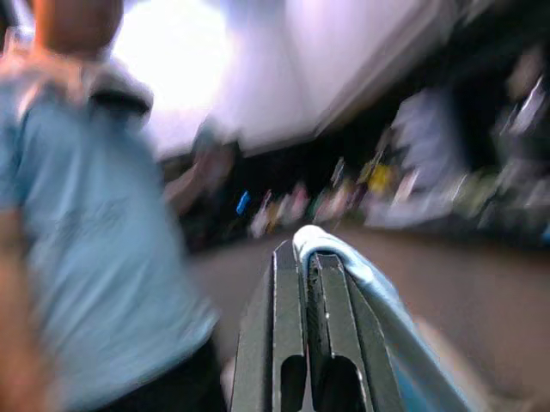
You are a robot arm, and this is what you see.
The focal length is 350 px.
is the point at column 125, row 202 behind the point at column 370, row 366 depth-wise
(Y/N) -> Y
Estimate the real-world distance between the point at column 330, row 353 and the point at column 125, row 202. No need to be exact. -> Straight line: 23in.
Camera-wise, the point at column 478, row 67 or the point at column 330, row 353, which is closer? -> That's the point at column 330, row 353.
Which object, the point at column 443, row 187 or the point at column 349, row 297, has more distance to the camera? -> That's the point at column 443, row 187.
